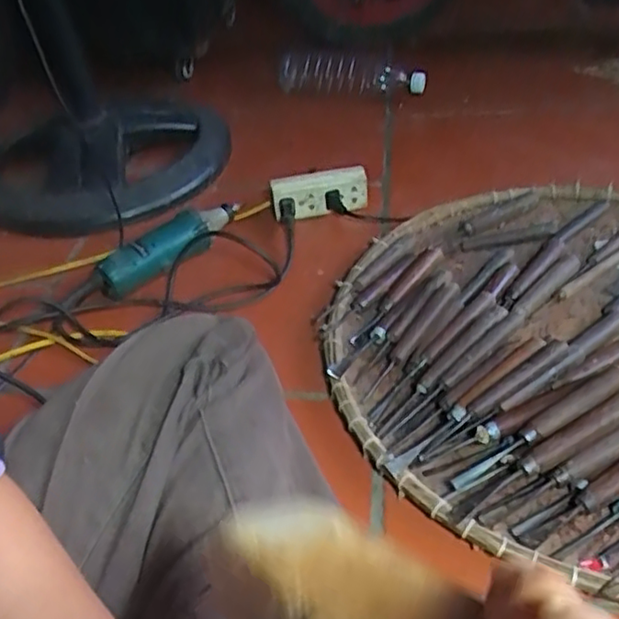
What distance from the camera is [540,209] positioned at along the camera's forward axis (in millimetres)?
811

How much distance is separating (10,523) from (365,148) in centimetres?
96.1

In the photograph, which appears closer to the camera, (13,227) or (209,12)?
(13,227)

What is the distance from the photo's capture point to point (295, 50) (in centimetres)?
121.0

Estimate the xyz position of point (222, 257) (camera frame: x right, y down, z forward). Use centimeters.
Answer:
(-11.4, -6.8, 84.9)

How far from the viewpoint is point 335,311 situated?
699 millimetres

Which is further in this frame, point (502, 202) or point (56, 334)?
point (502, 202)

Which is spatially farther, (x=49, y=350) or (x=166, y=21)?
(x=166, y=21)

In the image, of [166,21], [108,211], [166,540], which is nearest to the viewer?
[166,540]

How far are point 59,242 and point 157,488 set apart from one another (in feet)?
2.01

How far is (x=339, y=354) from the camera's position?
653 mm

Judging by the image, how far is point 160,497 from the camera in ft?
1.34

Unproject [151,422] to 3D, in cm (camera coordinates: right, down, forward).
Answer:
(-10.6, 7.5, 43.5)

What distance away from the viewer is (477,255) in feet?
2.54

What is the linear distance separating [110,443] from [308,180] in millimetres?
542

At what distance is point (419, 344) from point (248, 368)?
0.23 meters

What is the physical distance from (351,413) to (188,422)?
0.651ft

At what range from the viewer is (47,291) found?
2.744ft

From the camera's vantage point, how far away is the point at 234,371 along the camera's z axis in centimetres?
47.3

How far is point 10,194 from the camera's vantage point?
97.4 centimetres

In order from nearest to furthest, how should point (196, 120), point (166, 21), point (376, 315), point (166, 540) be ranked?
1. point (166, 540)
2. point (376, 315)
3. point (196, 120)
4. point (166, 21)

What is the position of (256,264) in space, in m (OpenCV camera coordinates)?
(-0.065, -0.055, 0.804)

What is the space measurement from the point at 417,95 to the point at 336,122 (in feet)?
0.55
